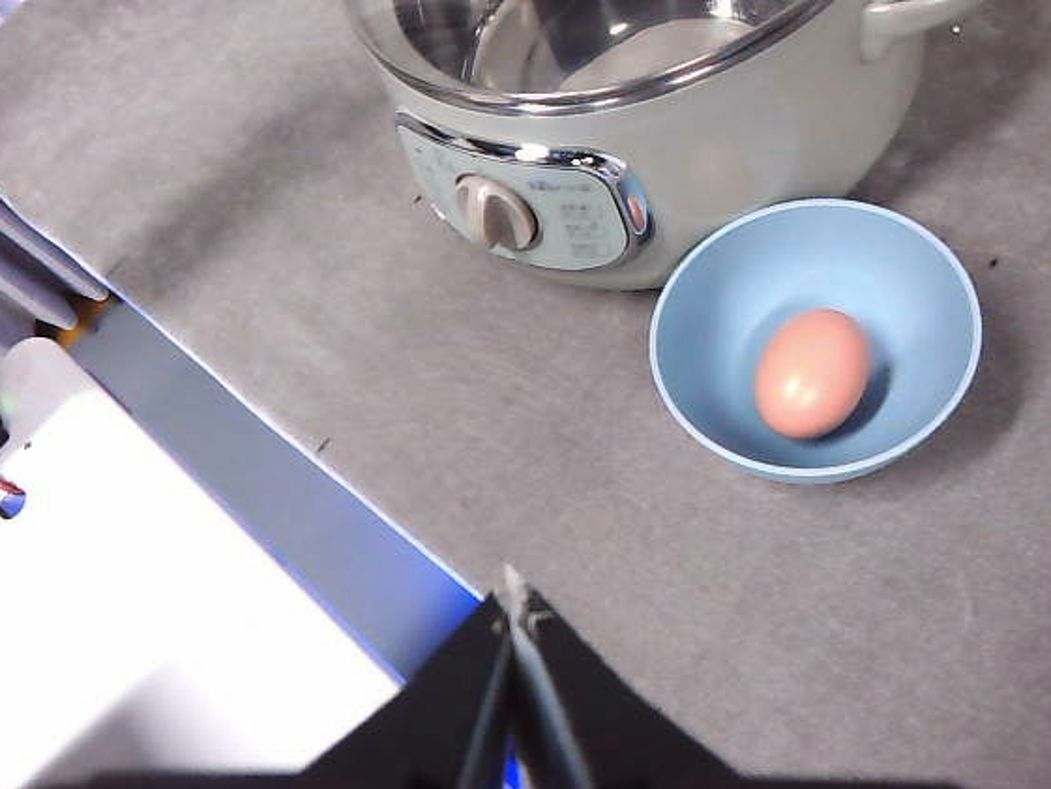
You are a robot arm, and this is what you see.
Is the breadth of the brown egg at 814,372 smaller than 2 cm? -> No
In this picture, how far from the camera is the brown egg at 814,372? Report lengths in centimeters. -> 33.6
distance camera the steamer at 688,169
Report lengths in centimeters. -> 32.5
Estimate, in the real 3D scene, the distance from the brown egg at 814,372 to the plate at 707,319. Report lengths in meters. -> 0.058
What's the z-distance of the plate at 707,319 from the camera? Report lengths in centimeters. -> 37.4
